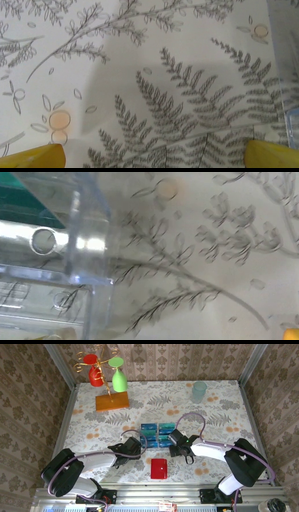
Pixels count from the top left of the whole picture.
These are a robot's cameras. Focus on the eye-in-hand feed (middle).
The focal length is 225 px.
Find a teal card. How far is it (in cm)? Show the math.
Location: (15, 196)
Opposite edges: (0, 219), (28, 191)
Span in pixels = √((28 − 0)² + (219 − 191)²) = 40 px
Physical span ≈ 1.6 cm
Depth = focal length × physical span ÷ span in pixels = 225 × 1.6 ÷ 40 = 9.0 cm
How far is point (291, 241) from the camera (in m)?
0.10
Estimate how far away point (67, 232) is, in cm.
9.2
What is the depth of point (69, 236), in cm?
9.2
